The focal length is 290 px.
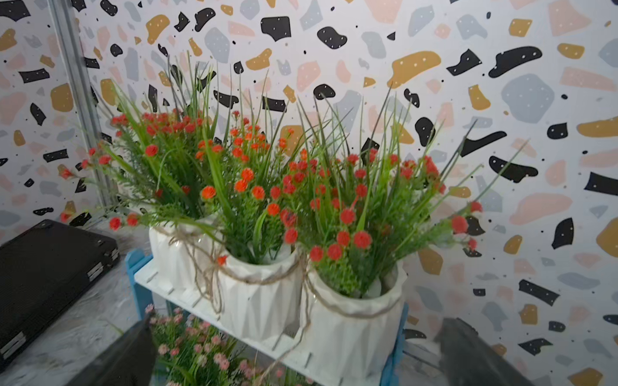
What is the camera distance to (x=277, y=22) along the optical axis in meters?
0.464

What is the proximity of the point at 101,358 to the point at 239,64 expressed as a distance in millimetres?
523

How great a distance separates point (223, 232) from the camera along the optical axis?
242 mm

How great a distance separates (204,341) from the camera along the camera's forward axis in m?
0.366

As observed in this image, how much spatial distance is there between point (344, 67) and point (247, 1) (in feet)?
0.638

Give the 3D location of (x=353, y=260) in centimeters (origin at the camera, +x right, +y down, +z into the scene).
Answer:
(2.9, 4.2, 20.4)

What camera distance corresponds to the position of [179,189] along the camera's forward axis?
9.85 inches

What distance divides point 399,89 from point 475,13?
0.126 meters

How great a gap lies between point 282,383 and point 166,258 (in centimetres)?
20.3

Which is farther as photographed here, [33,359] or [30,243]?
[30,243]

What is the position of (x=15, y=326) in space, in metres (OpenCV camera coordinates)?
(-0.491, 0.206, 0.488)

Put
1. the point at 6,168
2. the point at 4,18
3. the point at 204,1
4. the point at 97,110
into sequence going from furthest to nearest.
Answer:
the point at 97,110
the point at 6,168
the point at 4,18
the point at 204,1

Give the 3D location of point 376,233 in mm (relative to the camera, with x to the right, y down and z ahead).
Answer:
(47, 26, 210)

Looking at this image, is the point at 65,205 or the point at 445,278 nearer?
the point at 445,278

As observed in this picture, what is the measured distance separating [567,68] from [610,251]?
25.0 centimetres

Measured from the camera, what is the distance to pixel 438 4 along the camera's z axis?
1.243 feet

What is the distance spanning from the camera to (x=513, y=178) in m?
0.439

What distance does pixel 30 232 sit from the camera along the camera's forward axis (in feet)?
2.122

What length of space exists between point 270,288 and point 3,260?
0.672 m

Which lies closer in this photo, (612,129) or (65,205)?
(612,129)

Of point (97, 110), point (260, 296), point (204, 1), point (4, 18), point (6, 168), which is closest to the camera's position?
point (260, 296)

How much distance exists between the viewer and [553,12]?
34.2 centimetres

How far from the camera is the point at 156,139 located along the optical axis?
22.9 centimetres
